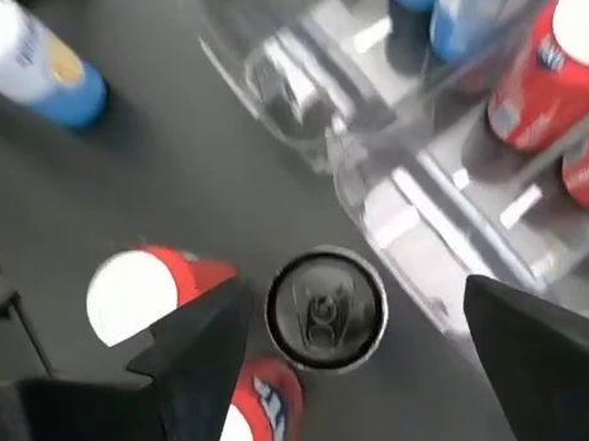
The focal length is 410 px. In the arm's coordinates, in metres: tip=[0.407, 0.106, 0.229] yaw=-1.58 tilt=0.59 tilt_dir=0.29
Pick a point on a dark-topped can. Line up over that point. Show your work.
Dark-topped can: at (324, 307)
Spot straight below the gripper: (375, 291)
Error right in the picture ≈ -0.023 m
Error up in the picture ≈ -0.007 m
Picture right, in the arm's axes = (cos(yaw), sin(yaw)) = (cos(-1.58), sin(-1.58)) = (-0.009, -1.000)
Picture up, in the arm's axes = (-sin(yaw), cos(yaw)) = (1.000, -0.009)
Move = error right * picture right + error up * picture up = -0.023 * (-0.009, -1.000) + (-0.007) * (1.000, -0.009) = (-0.007, 0.023) m
Target = tip + move = (0.407, 0.106) + (-0.007, 0.023) = (0.400, 0.129) m
Distance to move = sqrt((-0.007)^2 + 0.023^2) = 0.024 m
Already lined up (within 0.02 m)? 0.024 >= 0.02, so no
